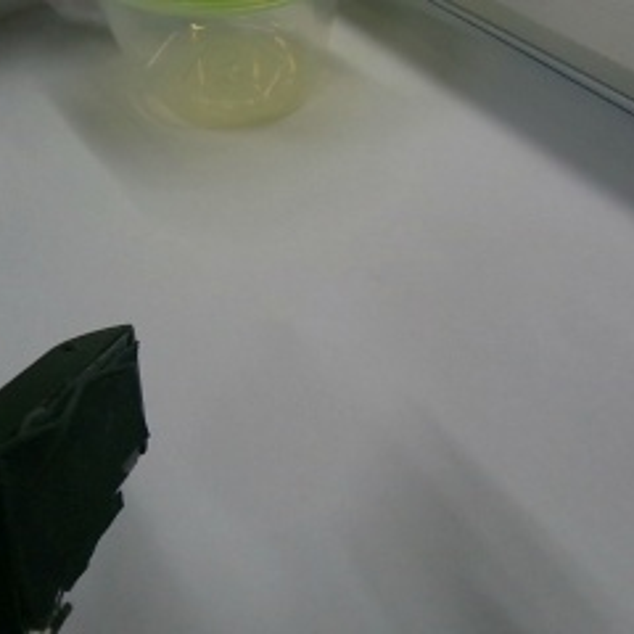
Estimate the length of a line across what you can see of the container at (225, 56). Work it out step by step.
Actual size ≈ 8.6 cm
Opposite edges: (130, 63), (320, 63)
Size in the image = 320 − 130 = 190 px
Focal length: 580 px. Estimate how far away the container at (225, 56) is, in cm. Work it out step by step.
Distance = focal length × actual size ÷ size in the image = 580 × 8.6 ÷ 190 = 26.3 cm
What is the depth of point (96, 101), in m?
0.24
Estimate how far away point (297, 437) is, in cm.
15.5
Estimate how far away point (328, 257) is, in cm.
19.0
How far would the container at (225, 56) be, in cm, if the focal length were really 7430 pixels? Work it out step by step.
Distance = focal length × actual size ÷ size in the image = 7430 × 8.6 ÷ 190 = 336.3 cm
